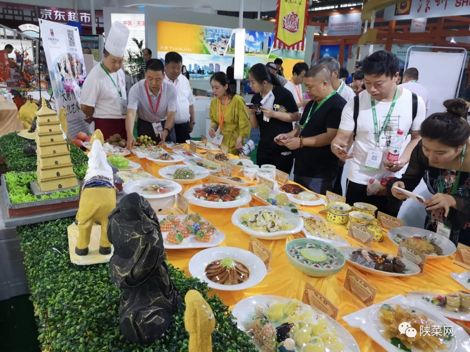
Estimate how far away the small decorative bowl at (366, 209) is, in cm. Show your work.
Endpoints: (353, 204), (376, 211)
True size ≈ 15.4 cm
Apparent size = √((376 - 353)² + (211 - 204)²) = 24 px
Focal length ≈ 320 px
Distance from the camera = focal length · true size / apparent size = 320 · 15.4 / 24 = 205.3 cm
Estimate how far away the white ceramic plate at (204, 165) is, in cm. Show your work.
Endpoints: (185, 158), (221, 170)
True size ≈ 33.2 cm
Apparent size = √((221 - 185)² + (170 - 158)²) = 38 px
Distance from the camera = focal length · true size / apparent size = 320 · 33.2 / 38 = 279.6 cm
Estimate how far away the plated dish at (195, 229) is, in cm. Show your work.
Endpoints: (162, 236), (224, 234)
True size ≈ 31.6 cm
Apparent size = √((224 - 162)² + (236 - 234)²) = 62 px
Distance from the camera = focal length · true size / apparent size = 320 · 31.6 / 62 = 163.1 cm
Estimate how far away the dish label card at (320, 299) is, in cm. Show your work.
Endpoints: (303, 291), (338, 310)
True size ≈ 14.8 cm
Apparent size = √((338 - 303)² + (310 - 291)²) = 40 px
Distance from the camera = focal length · true size / apparent size = 320 · 14.8 / 40 = 118.4 cm
